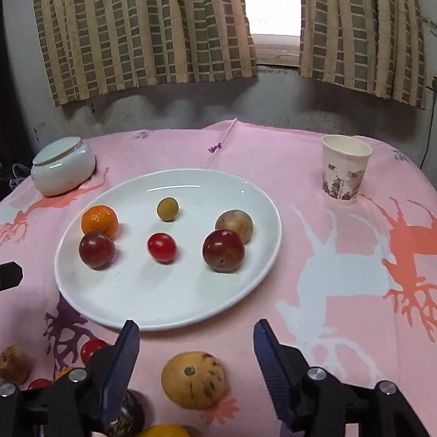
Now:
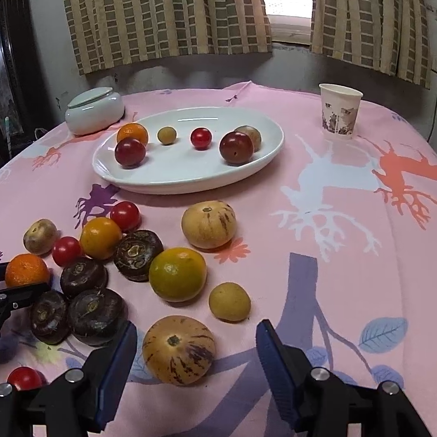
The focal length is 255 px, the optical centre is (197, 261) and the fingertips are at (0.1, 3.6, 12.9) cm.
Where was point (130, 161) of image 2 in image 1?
[98, 262]
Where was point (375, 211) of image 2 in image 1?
[382, 327]
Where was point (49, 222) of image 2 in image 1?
[18, 351]
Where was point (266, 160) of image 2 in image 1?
[261, 277]
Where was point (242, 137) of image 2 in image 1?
[231, 237]
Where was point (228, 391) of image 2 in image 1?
out of view
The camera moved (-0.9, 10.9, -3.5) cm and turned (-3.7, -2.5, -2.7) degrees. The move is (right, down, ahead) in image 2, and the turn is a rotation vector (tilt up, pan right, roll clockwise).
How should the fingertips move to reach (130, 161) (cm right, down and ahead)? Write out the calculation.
In image 1: (98, 262)
Lens distortion: too large to triangulate
Depth ≈ 30.1 cm
Right of the camera ≈ -8.7 cm
Down from the camera ≈ -12.8 cm
Offset = (right, down, depth) − fingertips = (-8.7, -12.8, 30.1) − (0.1, 3.6, 12.9) = (-8.8, -16.4, 17.2) cm
Between the fingers? no
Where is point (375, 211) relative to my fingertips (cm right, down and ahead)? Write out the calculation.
In image 1: (382, 327)
Lens distortion: too large to triangulate
Depth ≈ 21.1 cm
Right of the camera ≈ 18.2 cm
Down from the camera ≈ -5.1 cm
Offset = (right, down, depth) − fingertips = (18.2, -5.1, 21.1) − (0.1, 3.6, 12.9) = (18.1, -8.7, 8.2) cm
Between the fingers? no
